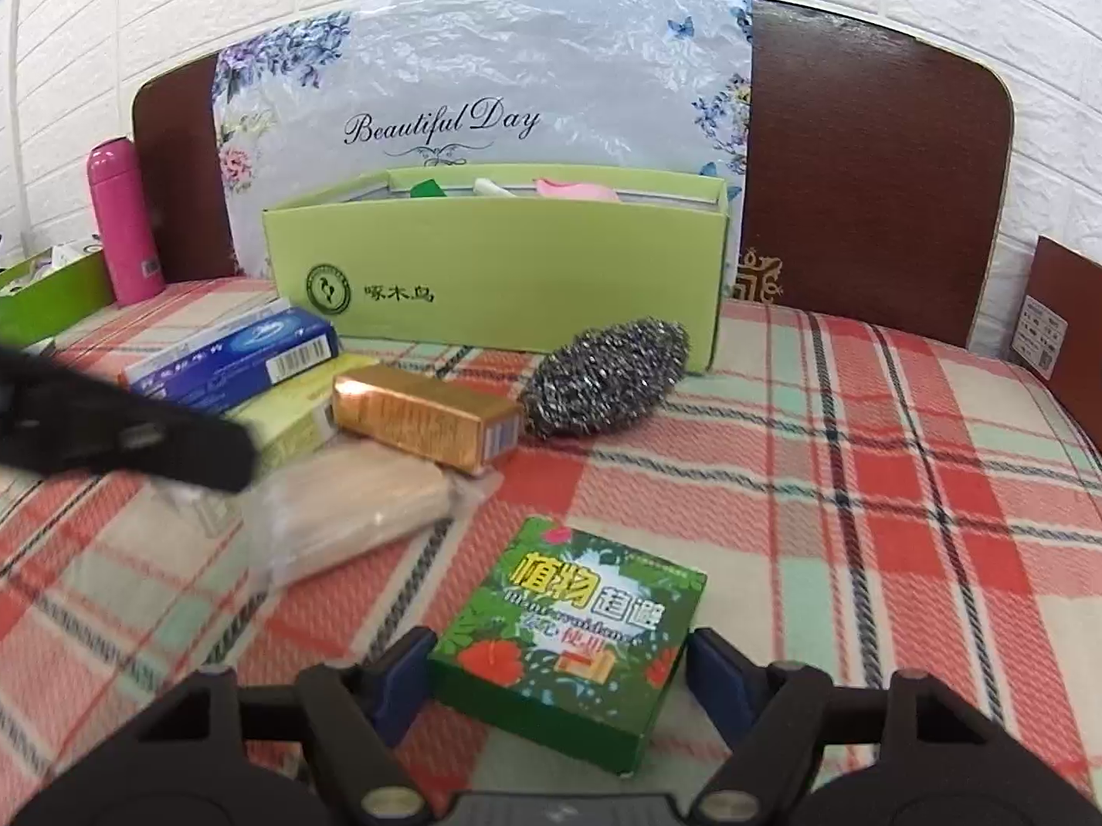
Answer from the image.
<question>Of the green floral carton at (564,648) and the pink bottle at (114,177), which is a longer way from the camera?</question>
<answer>The pink bottle</answer>
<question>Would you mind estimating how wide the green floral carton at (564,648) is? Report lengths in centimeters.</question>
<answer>5.1 cm</answer>
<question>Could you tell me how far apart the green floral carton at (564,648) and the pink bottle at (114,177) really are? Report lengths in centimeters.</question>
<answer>65.1 cm</answer>
